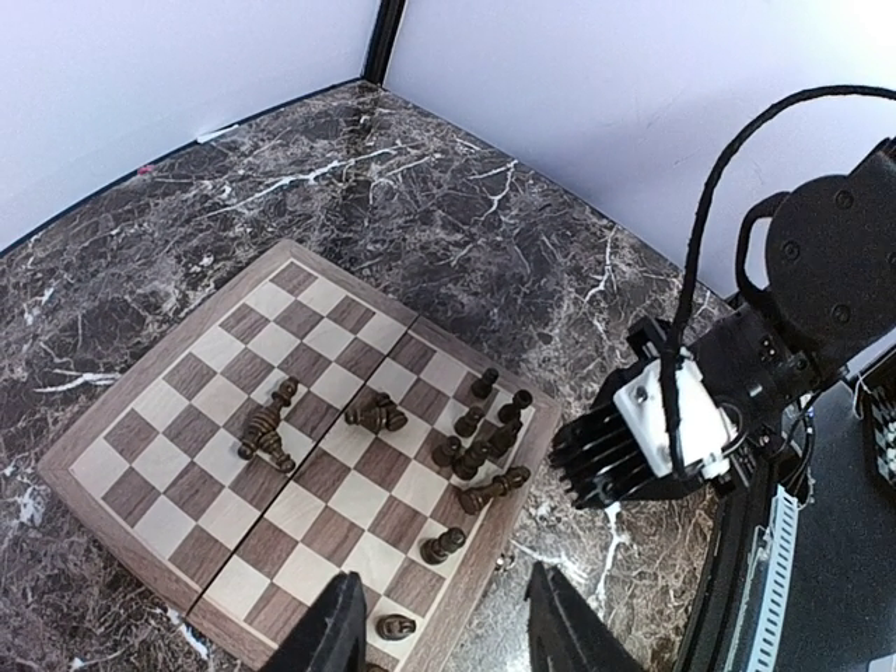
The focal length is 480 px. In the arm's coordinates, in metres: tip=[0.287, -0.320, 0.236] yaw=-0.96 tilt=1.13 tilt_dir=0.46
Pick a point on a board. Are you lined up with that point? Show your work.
Board: at (238, 539)
Spot straight below the gripper: (343, 640)
Gap right in the picture ~ -0.071 m
Gap up in the picture ~ 0.052 m
Picture right, in the arm's axes = (cos(yaw), sin(yaw)) = (cos(-0.96), sin(-0.96)) = (0.574, -0.819)
Picture up, in the arm's axes = (-sin(yaw), cos(yaw)) = (0.819, 0.574)
Move = gap right * picture right + gap up * picture up = -0.071 * (0.574, -0.819) + 0.052 * (0.819, 0.574) = (0.002, 0.088) m
Goal = tip + move = (0.287, -0.320) + (0.002, 0.088) = (0.289, -0.232) m
Length of the move = sqrt(0.002**2 + 0.088**2) = 0.088 m
Lined up (within 0.02 m)? 0.088 >= 0.02, so no
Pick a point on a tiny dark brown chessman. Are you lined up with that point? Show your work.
Tiny dark brown chessman: at (521, 402)
Spot straight below the gripper: (343, 640)
Gap right in the picture ~ 0.109 m
Gap up in the picture ~ 0.164 m
Picture right, in the arm's axes = (cos(yaw), sin(yaw)) = (cos(-0.96), sin(-0.96)) = (0.574, -0.819)
Picture up, in the arm's axes = (-sin(yaw), cos(yaw)) = (0.819, 0.574)
Move = gap right * picture right + gap up * picture up = 0.109 * (0.574, -0.819) + 0.164 * (0.819, 0.574) = (0.197, 0.005) m
Goal = tip + move = (0.287, -0.320) + (0.197, 0.005) = (0.484, -0.315) m
Length of the move = sqrt(0.197**2 + 0.005**2) = 0.197 m
Lined up (within 0.02 m)? 0.197 >= 0.02, so no
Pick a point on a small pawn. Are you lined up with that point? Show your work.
Small pawn: at (450, 542)
Spot straight below the gripper: (343, 640)
Gap right in the picture ~ 0.049 m
Gap up in the picture ~ 0.055 m
Picture right, in the arm's axes = (cos(yaw), sin(yaw)) = (cos(-0.96), sin(-0.96)) = (0.574, -0.819)
Picture up, in the arm's axes = (-sin(yaw), cos(yaw)) = (0.819, 0.574)
Move = gap right * picture right + gap up * picture up = 0.049 * (0.574, -0.819) + 0.055 * (0.819, 0.574) = (0.073, -0.009) m
Goal = tip + move = (0.287, -0.320) + (0.073, -0.009) = (0.360, -0.329) m
Length of the move = sqrt(0.073**2 + (-0.009)**2) = 0.074 m
Lined up (within 0.02 m)? 0.074 >= 0.02, so no
